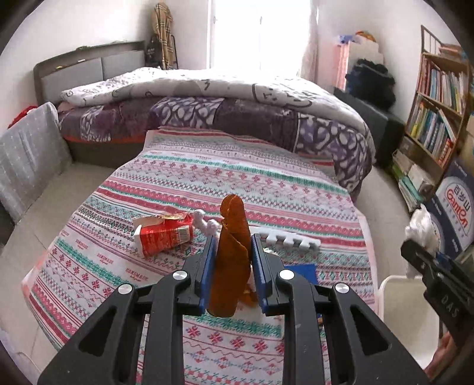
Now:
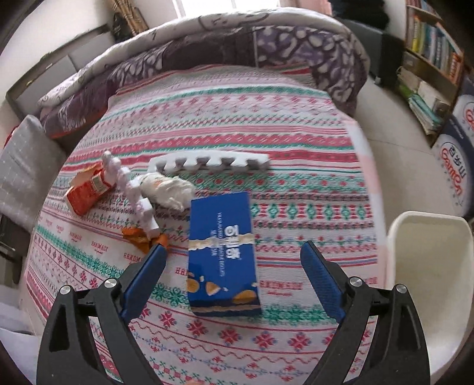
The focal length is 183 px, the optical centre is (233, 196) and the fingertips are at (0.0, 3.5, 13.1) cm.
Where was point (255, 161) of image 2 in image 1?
[313, 244]
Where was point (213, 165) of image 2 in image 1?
[288, 243]
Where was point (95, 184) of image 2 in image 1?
[180, 234]
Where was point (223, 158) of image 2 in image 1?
[294, 239]
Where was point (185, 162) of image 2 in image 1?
[267, 237]
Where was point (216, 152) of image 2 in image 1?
[285, 233]
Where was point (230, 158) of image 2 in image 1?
[298, 239]
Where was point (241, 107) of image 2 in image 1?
[295, 196]
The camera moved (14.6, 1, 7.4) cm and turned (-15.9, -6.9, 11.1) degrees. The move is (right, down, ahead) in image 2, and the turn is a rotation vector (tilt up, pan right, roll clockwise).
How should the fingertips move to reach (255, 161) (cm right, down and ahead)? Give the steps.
Same point in image 1: (313, 244)
Lens distortion: too large to triangulate
Estimated depth: about 18.5 cm
Right of the camera = (x - centre x) * depth / focal length = (255 - 233) * 18.5 / 183 = 2.2 cm
Down from the camera = (y - centre y) * depth / focal length = (161 - 196) * 18.5 / 183 = -3.5 cm
Offset = (right, down, depth) - fingertips = (2.2, -3.5, 18.5) - (0.0, 3.5, 13.1) = (2.2, -7.0, 5.4) cm
Between the fingers? no
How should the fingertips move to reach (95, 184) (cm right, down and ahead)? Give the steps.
Same point in image 1: (180, 234)
Lens distortion: too large to triangulate
Estimated depth: about 19.5 cm
Right of the camera: about -18.6 cm
Down from the camera: about -1.7 cm
Offset = (right, down, depth) - fingertips = (-18.6, -1.7, 19.5) - (0.0, 3.5, 13.1) = (-18.6, -5.2, 6.4) cm
Between the fingers? no
